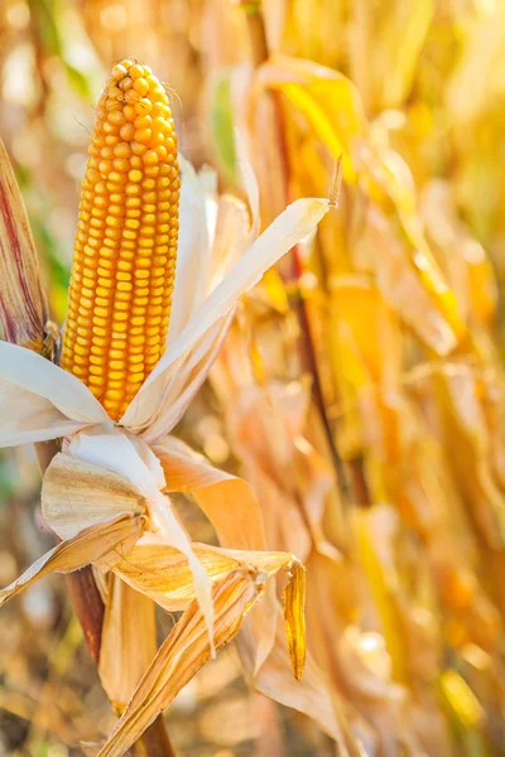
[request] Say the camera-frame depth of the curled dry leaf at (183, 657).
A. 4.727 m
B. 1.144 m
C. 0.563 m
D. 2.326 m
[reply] C. 0.563 m
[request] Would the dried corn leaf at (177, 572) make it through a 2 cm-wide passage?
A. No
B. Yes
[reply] A. No
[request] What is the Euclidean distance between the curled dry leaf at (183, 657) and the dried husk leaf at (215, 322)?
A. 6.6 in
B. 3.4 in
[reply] A. 6.6 in
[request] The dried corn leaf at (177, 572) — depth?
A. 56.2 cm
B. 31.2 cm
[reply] A. 56.2 cm
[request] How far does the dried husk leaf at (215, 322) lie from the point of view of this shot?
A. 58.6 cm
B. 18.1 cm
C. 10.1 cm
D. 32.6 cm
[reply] A. 58.6 cm
